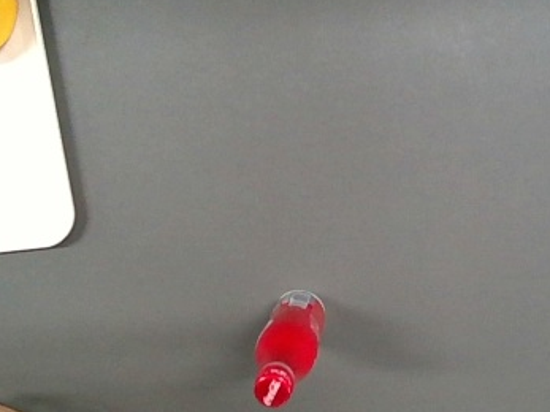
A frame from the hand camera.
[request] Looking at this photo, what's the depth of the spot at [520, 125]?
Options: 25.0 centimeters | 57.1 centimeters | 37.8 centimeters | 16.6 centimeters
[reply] 57.1 centimeters
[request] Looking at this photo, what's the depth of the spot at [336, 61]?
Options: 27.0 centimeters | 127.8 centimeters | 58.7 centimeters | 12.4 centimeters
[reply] 58.7 centimeters
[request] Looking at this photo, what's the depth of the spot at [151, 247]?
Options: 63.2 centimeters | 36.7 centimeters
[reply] 63.2 centimeters
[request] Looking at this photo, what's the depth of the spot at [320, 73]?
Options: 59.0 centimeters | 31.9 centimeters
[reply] 59.0 centimeters
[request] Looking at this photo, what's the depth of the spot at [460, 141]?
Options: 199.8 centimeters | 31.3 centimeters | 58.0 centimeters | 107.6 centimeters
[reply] 58.0 centimeters
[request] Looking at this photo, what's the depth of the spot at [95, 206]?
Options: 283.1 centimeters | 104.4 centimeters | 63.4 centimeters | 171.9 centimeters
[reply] 63.4 centimeters
